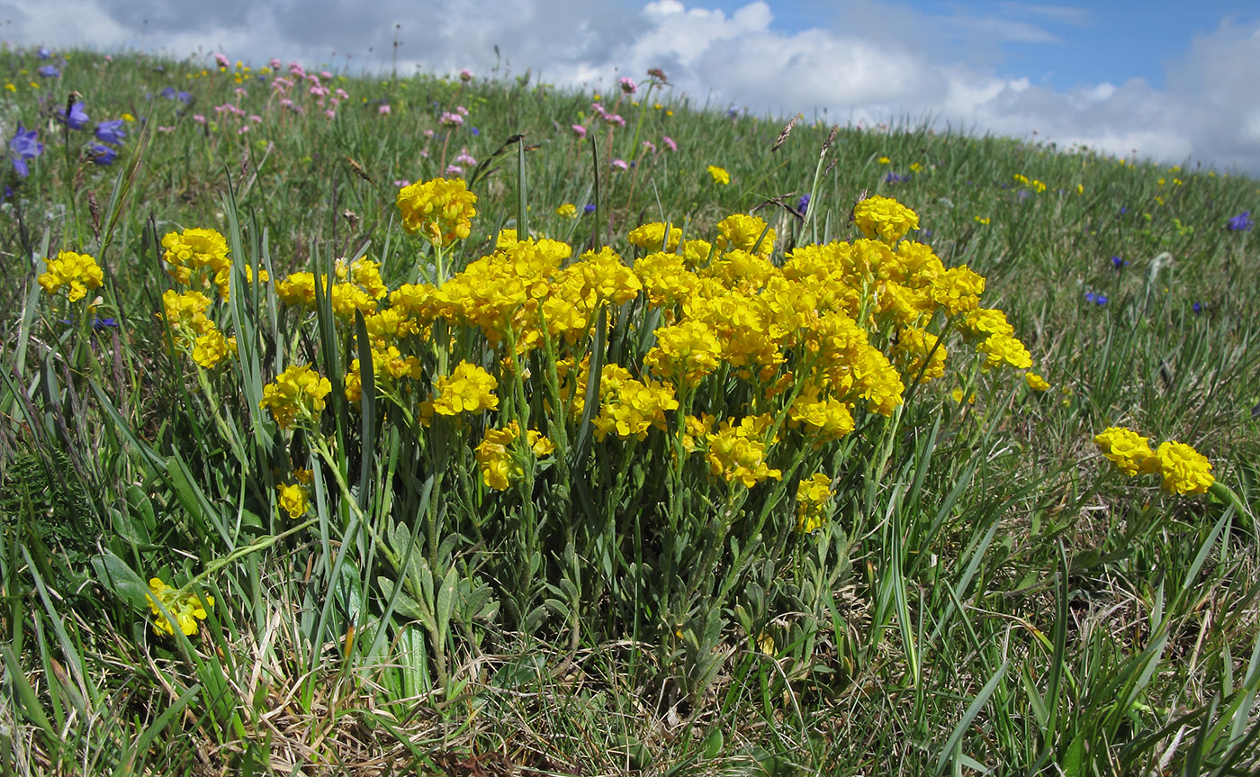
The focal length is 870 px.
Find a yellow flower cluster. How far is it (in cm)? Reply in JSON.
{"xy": [1158, 461], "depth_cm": 29.8}
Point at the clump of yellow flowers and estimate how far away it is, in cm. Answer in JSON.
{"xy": [667, 282], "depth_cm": 26.6}
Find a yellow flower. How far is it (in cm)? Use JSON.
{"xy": [437, 210], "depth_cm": 26.8}
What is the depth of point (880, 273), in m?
0.287
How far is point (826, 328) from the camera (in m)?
0.240
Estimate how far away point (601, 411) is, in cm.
26.1
